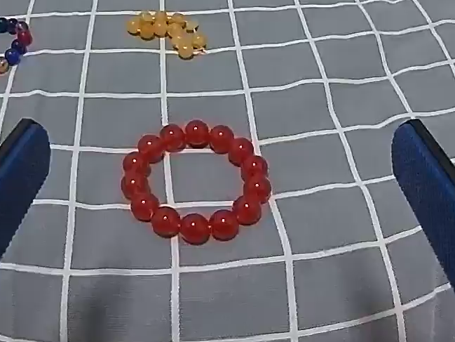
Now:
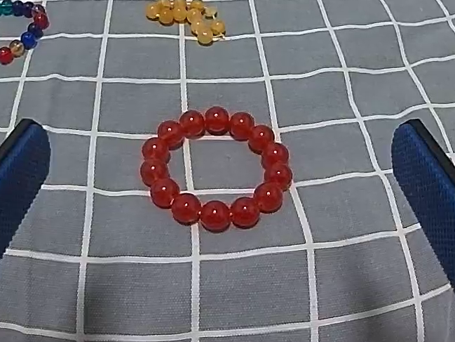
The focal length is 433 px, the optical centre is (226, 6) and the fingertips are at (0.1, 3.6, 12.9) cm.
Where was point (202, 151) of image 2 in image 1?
[182, 164]
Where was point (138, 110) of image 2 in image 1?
[119, 125]
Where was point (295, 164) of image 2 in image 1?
[274, 176]
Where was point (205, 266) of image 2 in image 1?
[185, 278]
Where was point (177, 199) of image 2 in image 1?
[156, 212]
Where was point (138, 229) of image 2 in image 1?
[119, 242]
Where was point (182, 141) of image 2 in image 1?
[162, 155]
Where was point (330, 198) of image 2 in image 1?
[309, 209]
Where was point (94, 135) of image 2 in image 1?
[76, 149]
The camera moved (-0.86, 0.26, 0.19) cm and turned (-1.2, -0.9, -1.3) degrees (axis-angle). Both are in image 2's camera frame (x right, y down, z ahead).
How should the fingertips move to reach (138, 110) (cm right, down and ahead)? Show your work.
In image 1: (119, 125)
Lens distortion: too large to triangulate
Depth by eye ≈ 23.0 cm
Right of the camera ≈ -4.8 cm
Down from the camera ≈ 5.7 cm
From the fingertips = (right, down, depth) − fingertips = (-4.8, 5.7, 23.0) − (0.1, 3.6, 12.9) = (-4.9, 2.1, 10.1) cm
If I closed now, would that point be between the fingertips? no
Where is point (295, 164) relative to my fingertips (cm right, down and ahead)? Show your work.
In image 1: (274, 176)
Lens distortion: too large to triangulate
Depth by eye ≈ 20.8 cm
Right of the camera ≈ 3.5 cm
Down from the camera ≈ 8.0 cm
From the fingertips = (right, down, depth) − fingertips = (3.5, 8.0, 20.8) − (0.1, 3.6, 12.9) = (3.4, 4.4, 7.9) cm
If I closed now, would that point be between the fingertips? no
